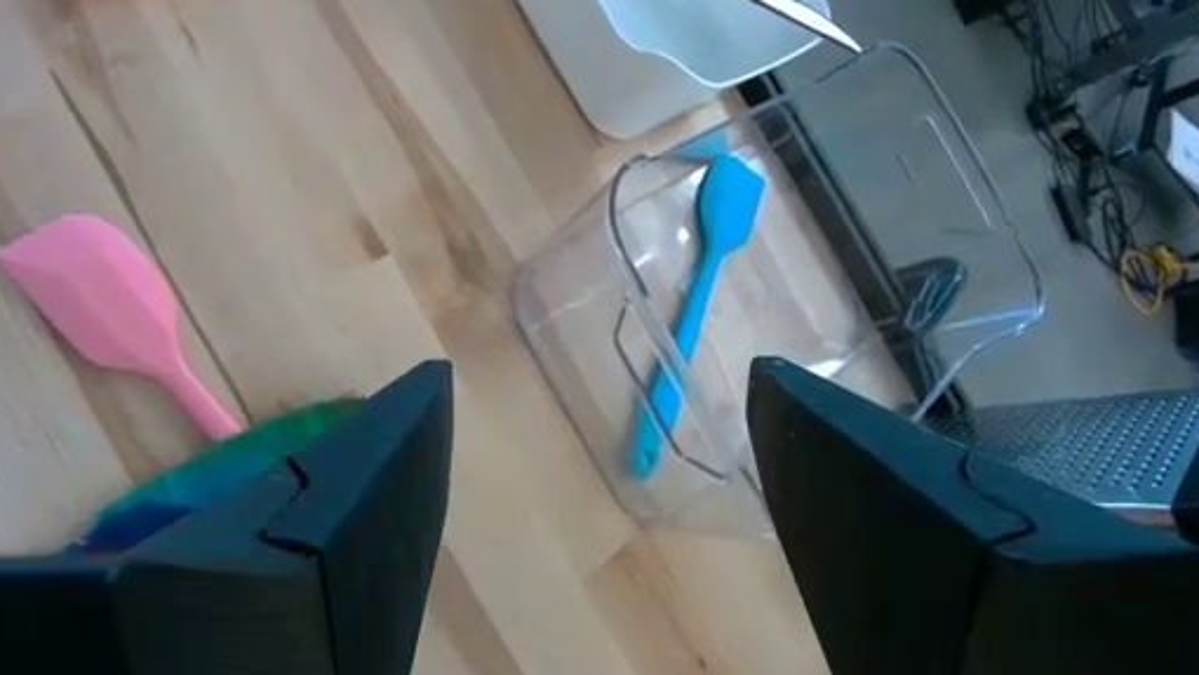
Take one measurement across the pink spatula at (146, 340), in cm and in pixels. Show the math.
True span ≈ 10.3 cm
Edge pixels: (41, 228), (234, 434)
Span in pixels = sqrt((234 - 41)^2 + (434 - 228)^2) = 282 px
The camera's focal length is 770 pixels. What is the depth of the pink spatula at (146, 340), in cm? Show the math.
Depth = focal length * true span / span in pixels = 770 * 10.3 / 282 = 28.1 cm
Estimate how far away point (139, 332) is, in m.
0.284
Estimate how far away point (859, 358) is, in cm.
48.0
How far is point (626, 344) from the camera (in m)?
0.395
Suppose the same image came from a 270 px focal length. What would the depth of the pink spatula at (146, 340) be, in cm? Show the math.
Depth = focal length * true span / span in pixels = 270 * 10.3 / 282 = 9.9 cm
